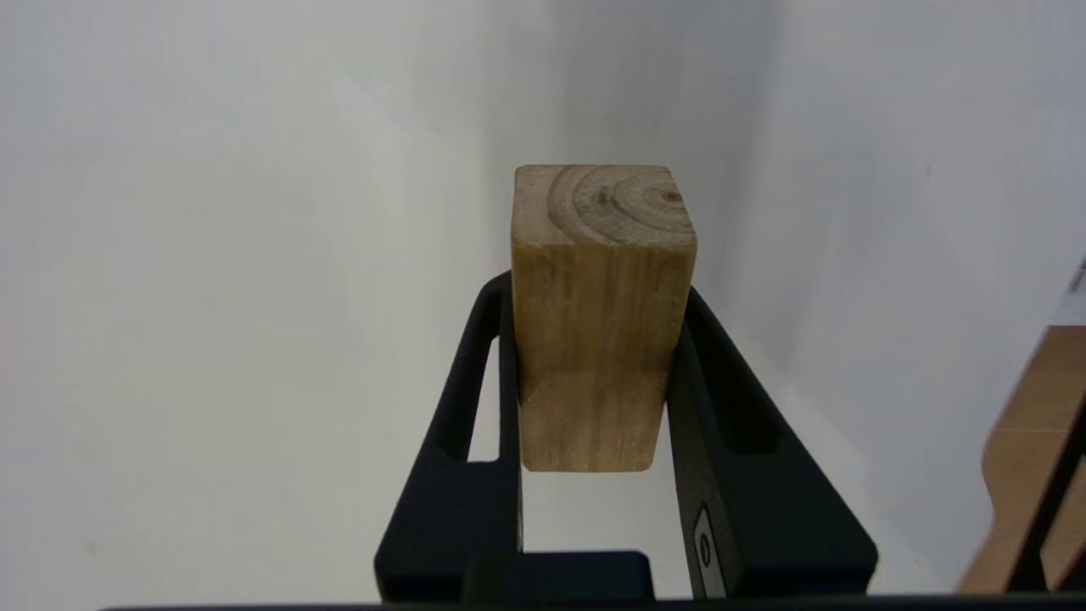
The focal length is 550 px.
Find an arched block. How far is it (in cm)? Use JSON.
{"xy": [601, 314], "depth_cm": 9.4}
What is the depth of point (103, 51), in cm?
15.9
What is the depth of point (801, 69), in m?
0.160
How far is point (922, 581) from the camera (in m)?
0.278
